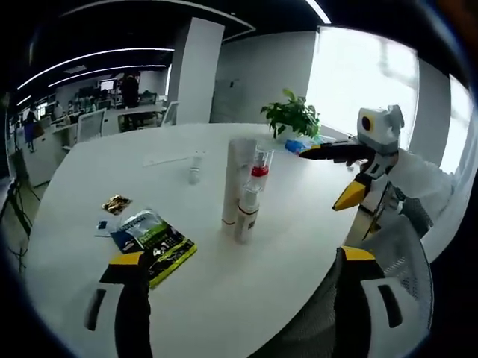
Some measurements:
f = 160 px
Quick check: width of the white bottle at <248, 208>?
A: 3.3 cm
B: 1.7 cm
A
Give me the range from the camera to the white bottle at <248, 208>.
A: 24.0 cm
B: 14.4 cm
A
